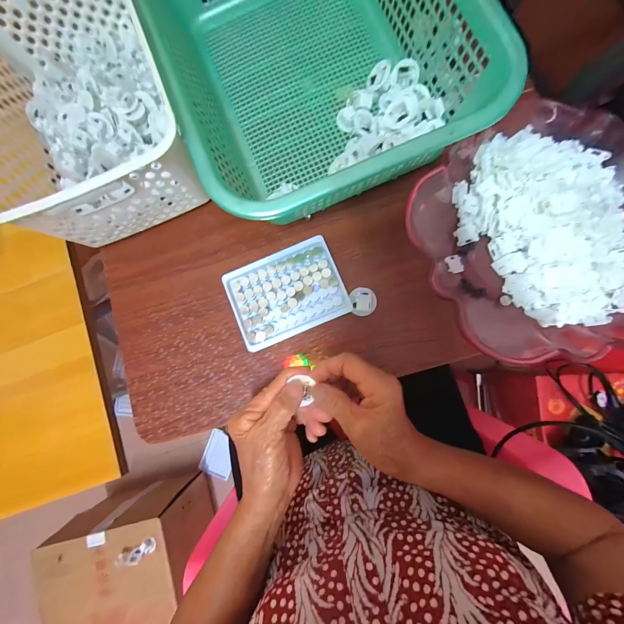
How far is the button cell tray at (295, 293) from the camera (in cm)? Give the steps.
Endpoints: (234, 316), (338, 272)
True size: about 13.2 cm
Apparent size = sqrt((338 - 234)^2 + (316 - 272)^2) = 113 px
Focal length: about 270 px
Depth = focal length * true size / apparent size = 270 * 13.2 / 113 = 31.5 cm
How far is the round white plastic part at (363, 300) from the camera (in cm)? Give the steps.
Endpoints: (362, 286), (362, 316)
True size: about 3.5 cm
Apparent size = 316 - 286 = 30 px
Depth = focal length * true size / apparent size = 270 * 3.5 / 30 = 31.5 cm
